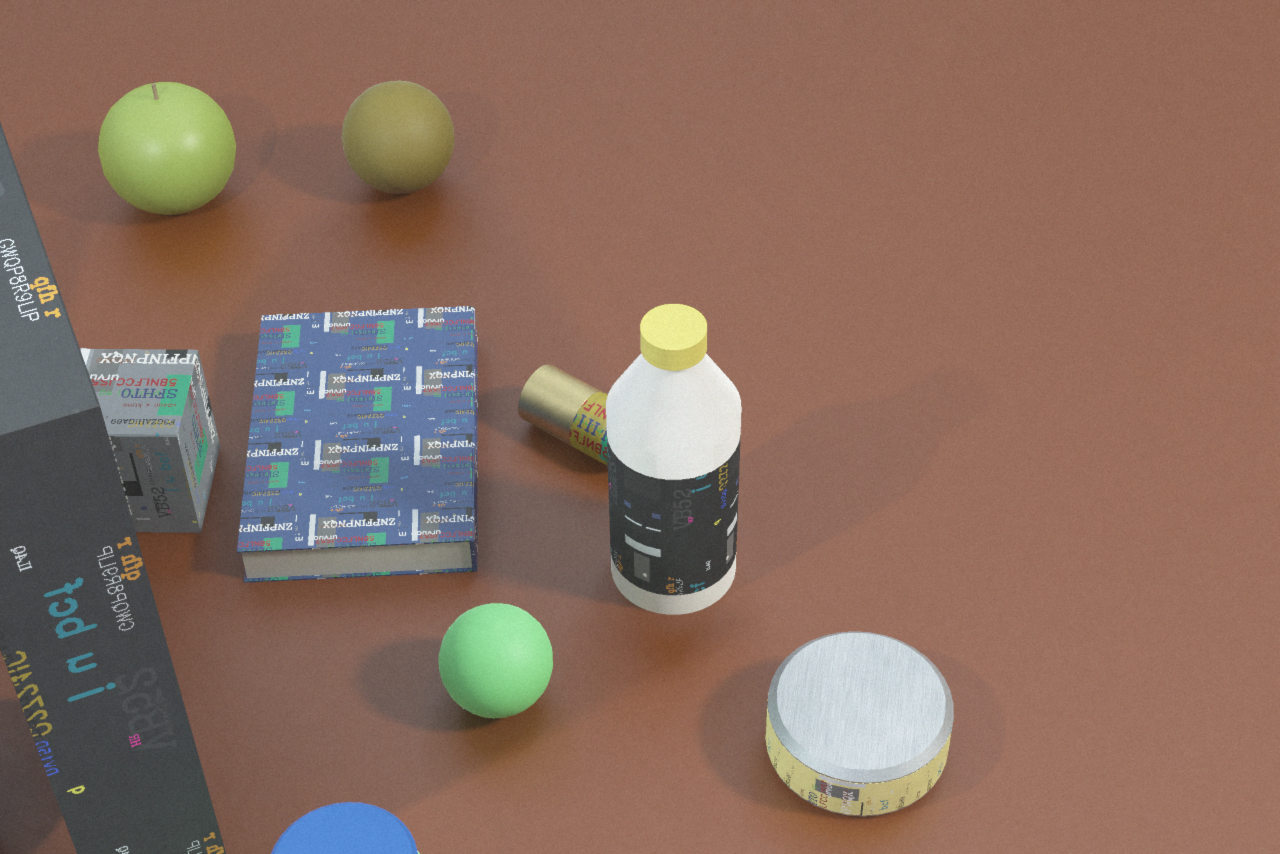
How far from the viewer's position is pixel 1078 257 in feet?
3.983

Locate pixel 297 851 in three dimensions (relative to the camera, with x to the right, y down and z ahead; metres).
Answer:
(-0.135, 0.167, 0.822)

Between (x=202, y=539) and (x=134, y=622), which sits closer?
(x=134, y=622)

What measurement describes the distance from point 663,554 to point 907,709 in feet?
0.456

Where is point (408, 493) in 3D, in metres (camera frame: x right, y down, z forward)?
(-0.117, 0.034, 1.059)

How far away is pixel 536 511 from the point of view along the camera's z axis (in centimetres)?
108.2

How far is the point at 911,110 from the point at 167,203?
46.0cm

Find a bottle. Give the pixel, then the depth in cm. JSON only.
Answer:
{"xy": [673, 468], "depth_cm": 95.7}

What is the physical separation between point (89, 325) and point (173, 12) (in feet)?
0.992

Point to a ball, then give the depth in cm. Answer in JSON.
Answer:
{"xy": [495, 660], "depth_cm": 95.6}

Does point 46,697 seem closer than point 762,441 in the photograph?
Yes

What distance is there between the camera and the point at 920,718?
947mm

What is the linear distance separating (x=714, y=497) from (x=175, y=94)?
44.4cm

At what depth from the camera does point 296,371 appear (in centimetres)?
112.1

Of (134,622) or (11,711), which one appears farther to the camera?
(11,711)

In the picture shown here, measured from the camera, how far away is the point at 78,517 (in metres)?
0.733

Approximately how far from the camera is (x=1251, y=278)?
1.200m

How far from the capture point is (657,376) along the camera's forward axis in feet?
3.090

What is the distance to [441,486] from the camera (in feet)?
3.486
